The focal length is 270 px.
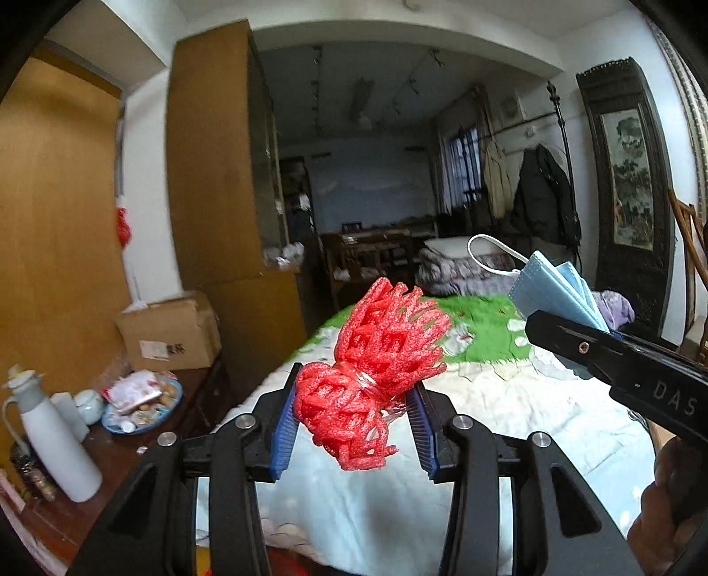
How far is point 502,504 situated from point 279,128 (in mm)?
4020

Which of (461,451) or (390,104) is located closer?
(461,451)

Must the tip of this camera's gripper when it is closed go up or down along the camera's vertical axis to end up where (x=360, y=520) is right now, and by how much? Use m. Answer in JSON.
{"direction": "down", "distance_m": 0.230}

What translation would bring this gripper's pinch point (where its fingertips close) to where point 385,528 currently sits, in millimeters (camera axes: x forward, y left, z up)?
(107, -34, -231)

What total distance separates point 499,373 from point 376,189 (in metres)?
3.949

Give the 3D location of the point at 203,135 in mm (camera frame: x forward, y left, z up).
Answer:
(893, 668, 727)

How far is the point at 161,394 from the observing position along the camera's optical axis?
66.0cm

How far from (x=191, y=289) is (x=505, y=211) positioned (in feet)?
8.200

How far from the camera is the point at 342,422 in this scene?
0.086 meters

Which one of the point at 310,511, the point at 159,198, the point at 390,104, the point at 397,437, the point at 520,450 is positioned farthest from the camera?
the point at 390,104

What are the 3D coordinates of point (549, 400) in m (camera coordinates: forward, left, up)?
(0.373, -0.345, -0.176)

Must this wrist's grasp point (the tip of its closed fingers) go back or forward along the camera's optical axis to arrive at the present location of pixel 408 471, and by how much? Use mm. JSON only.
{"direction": "forward", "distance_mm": 189}

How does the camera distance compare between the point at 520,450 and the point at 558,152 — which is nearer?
the point at 520,450

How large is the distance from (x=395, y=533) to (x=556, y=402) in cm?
34.7

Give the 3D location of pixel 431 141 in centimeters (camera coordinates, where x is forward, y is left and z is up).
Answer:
(362.4, -117.5, 251.4)

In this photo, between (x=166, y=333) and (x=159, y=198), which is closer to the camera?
(x=166, y=333)

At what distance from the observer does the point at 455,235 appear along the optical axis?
11.717 ft

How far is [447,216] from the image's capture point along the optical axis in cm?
378.2

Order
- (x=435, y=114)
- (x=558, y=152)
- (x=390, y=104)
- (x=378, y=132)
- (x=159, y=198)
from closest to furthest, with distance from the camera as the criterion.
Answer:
(x=159, y=198) < (x=558, y=152) < (x=390, y=104) < (x=435, y=114) < (x=378, y=132)

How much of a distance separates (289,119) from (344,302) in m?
2.508

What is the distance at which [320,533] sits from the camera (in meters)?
0.239

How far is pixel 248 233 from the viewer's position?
1044 mm

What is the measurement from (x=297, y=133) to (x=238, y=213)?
3147mm

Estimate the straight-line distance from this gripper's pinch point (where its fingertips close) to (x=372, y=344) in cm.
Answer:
3.7

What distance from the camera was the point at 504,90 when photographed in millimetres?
1787

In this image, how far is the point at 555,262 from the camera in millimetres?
1796

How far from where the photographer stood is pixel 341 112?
286.9cm
